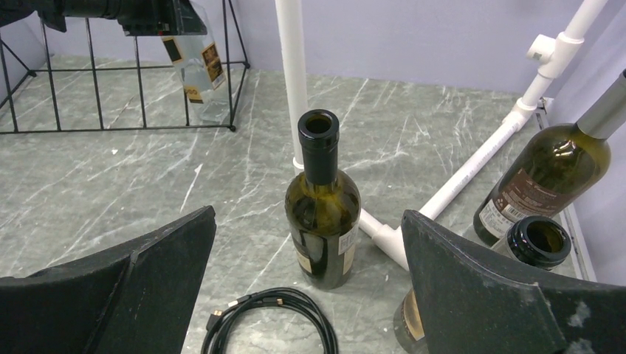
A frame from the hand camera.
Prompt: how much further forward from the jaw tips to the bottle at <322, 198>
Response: Around 8.3 cm to go.

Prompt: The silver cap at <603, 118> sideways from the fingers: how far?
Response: Approximately 25.8 cm right.

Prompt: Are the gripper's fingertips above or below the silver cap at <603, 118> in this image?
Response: In the image, the gripper's fingertips are below the silver cap at <603, 118>.

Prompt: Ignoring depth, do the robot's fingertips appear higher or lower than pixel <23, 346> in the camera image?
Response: In the camera image, the robot's fingertips appear higher than pixel <23, 346>.

